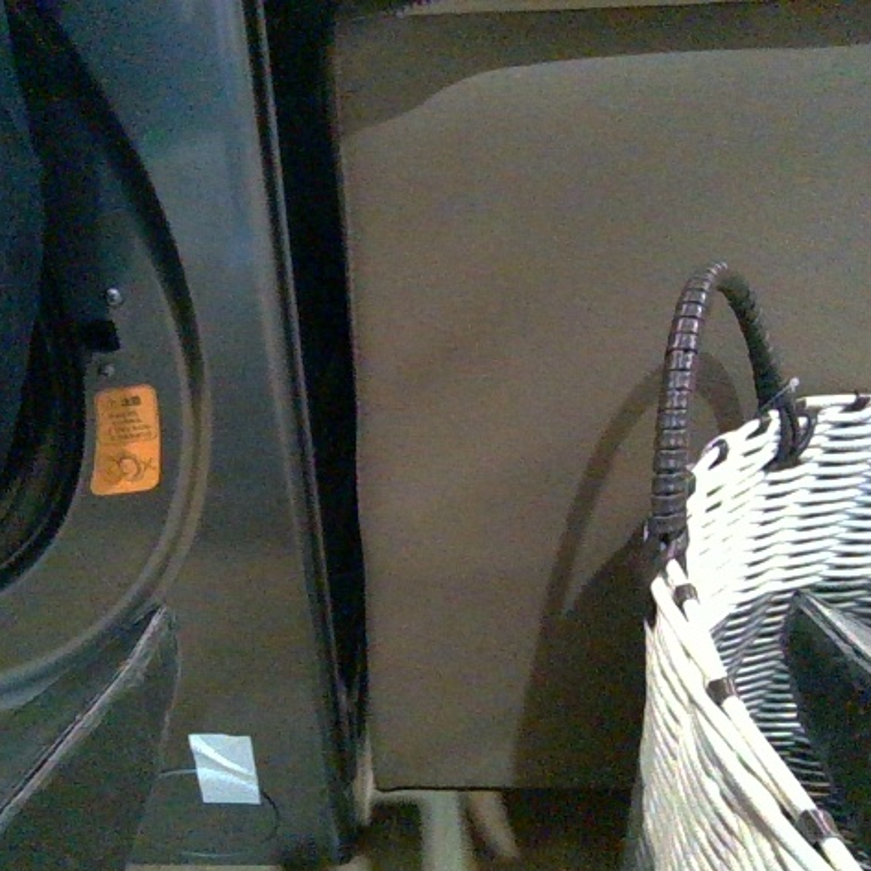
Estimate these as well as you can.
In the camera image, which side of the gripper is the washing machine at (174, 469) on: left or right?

left

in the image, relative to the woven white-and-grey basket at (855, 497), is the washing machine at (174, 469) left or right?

left

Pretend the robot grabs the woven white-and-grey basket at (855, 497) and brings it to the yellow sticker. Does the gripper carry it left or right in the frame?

left

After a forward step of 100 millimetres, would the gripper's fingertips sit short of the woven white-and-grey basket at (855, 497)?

yep

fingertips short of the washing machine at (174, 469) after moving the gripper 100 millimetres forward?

yep

